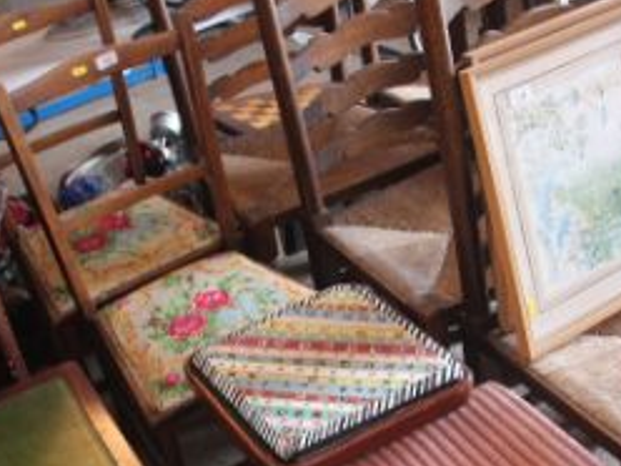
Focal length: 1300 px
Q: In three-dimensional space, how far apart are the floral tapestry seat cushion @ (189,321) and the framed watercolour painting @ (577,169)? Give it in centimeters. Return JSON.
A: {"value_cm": 62.8}
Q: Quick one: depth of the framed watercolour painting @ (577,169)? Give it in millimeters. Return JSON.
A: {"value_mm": 1742}
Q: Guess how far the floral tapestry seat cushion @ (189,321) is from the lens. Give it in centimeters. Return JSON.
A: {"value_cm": 201.8}
